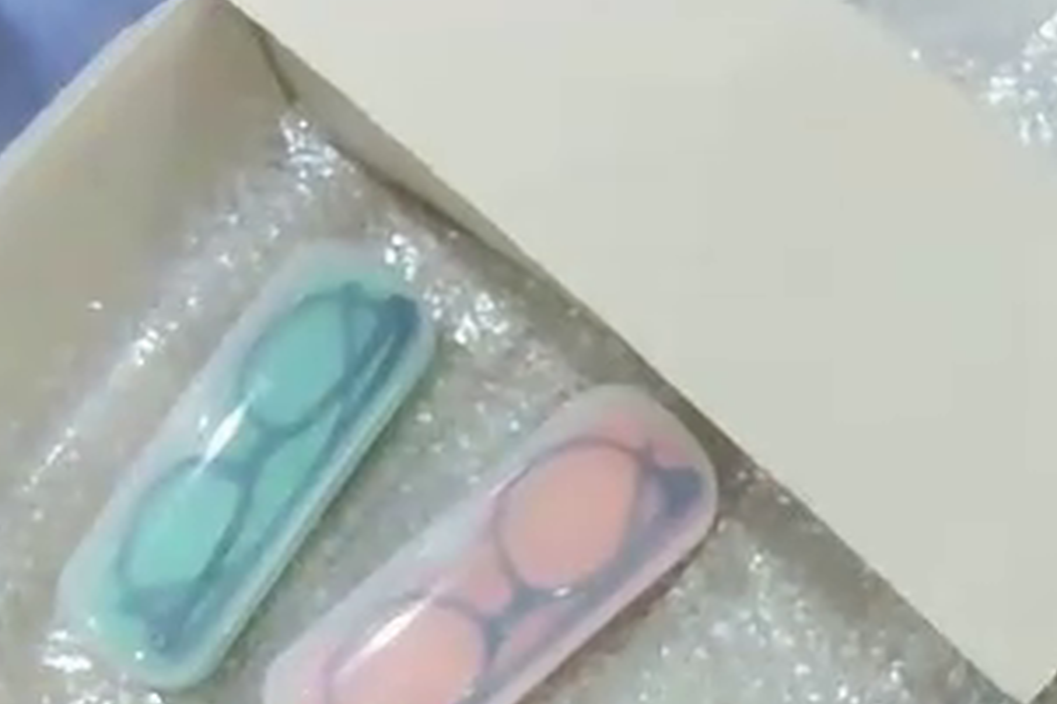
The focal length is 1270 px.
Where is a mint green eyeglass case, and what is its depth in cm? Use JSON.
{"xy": [246, 471], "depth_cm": 41.5}
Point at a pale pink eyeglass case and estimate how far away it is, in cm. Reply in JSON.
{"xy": [491, 593], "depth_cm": 42.8}
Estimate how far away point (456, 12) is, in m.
0.376
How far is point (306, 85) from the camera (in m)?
0.438
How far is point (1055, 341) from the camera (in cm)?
33.9
